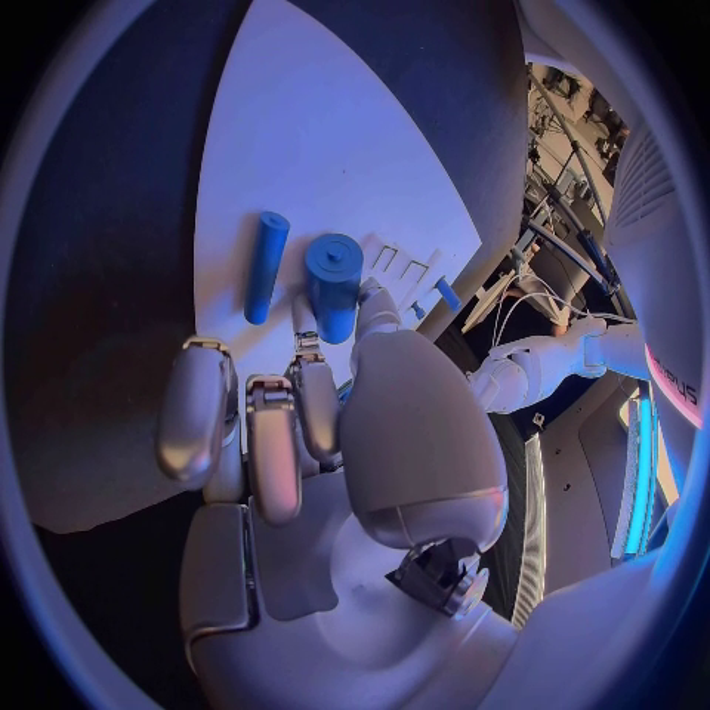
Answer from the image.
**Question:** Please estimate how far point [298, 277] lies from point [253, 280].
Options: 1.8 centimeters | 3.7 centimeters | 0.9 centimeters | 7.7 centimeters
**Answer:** 3.7 centimeters

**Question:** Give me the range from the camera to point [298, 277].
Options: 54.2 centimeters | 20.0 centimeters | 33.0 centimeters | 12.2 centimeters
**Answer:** 12.2 centimeters

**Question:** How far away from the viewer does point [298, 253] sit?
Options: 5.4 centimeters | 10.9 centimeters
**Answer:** 10.9 centimeters

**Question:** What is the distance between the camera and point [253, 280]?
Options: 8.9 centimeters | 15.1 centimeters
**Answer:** 8.9 centimeters

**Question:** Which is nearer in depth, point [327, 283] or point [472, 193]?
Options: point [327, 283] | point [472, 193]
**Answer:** point [327, 283]

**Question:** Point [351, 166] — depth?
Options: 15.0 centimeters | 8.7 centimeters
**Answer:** 8.7 centimeters

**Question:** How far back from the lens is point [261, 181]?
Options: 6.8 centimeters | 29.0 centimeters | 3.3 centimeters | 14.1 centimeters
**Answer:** 6.8 centimeters

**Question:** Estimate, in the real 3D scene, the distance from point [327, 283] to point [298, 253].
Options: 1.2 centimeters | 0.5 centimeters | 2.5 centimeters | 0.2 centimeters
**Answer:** 2.5 centimeters

